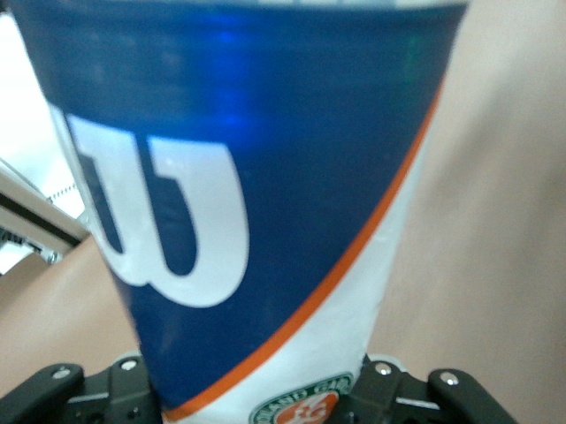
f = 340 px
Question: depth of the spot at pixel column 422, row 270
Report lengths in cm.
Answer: about 31.5cm

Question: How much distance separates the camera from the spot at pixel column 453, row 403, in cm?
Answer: about 9.6cm

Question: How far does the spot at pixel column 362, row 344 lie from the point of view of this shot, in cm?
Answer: about 9.3cm

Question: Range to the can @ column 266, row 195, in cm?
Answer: about 6.4cm

